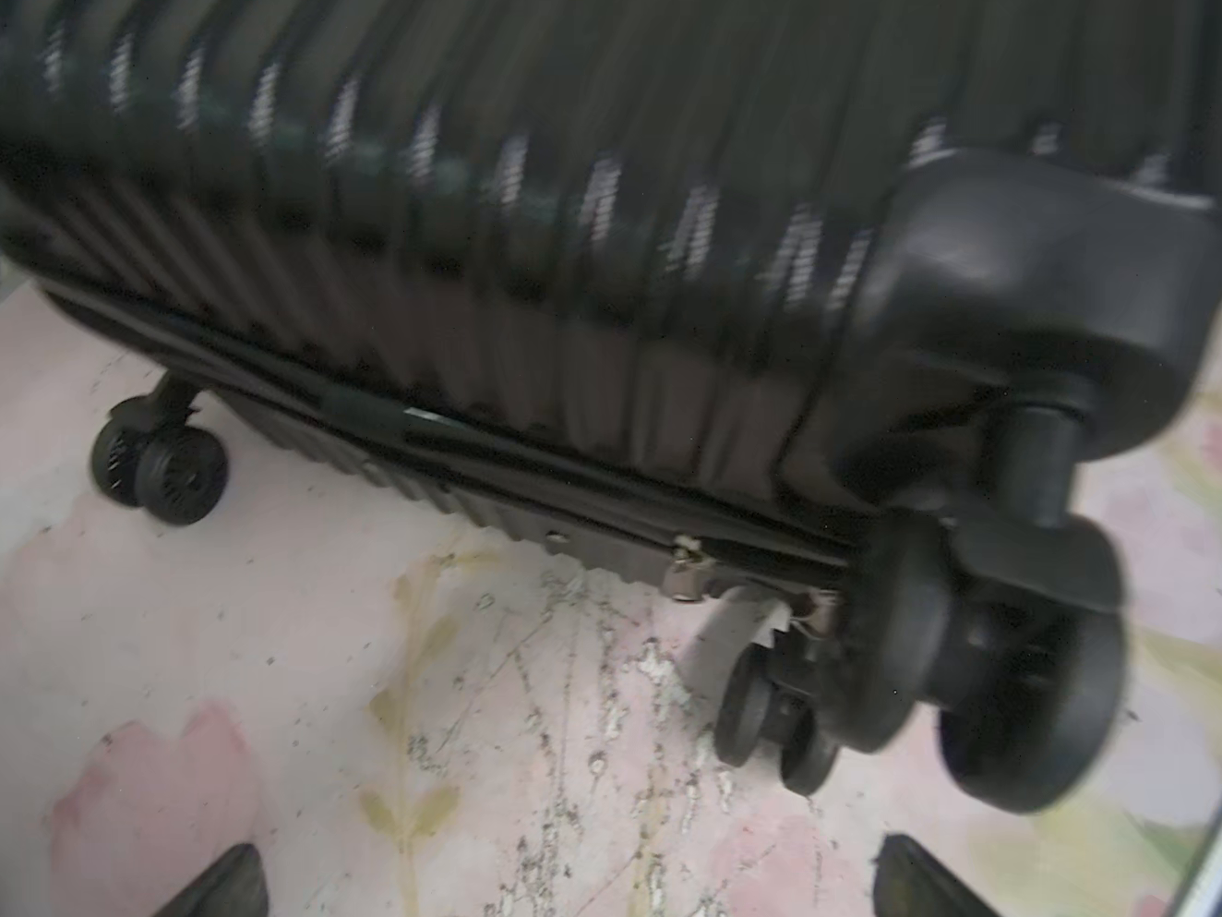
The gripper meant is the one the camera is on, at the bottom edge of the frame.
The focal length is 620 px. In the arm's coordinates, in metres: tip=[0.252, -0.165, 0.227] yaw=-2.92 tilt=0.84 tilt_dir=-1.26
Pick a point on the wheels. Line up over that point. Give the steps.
Wheels: at (1021, 657)
Where the gripper would land: (616, 812)
Gap right in the picture ≈ 0.079 m
Gap up in the picture ≈ 0.032 m
Picture right, in the arm's axes = (cos(yaw), sin(yaw)) = (cos(-2.92), sin(-2.92)) = (-0.976, -0.220)
Picture up, in the arm's axes = (-sin(yaw), cos(yaw)) = (0.220, -0.976)
Move = gap right * picture right + gap up * picture up = 0.079 * (-0.976, -0.220) + 0.032 * (0.220, -0.976) = (-0.070, -0.049) m
Goal = tip + move = (0.252, -0.165) + (-0.070, -0.049) = (0.182, -0.214) m
Distance to move = sqrt((-0.070)^2 + (-0.049)^2) = 0.085 m
Lined up to begin with (within 0.02 m)? 0.085 >= 0.02, so no
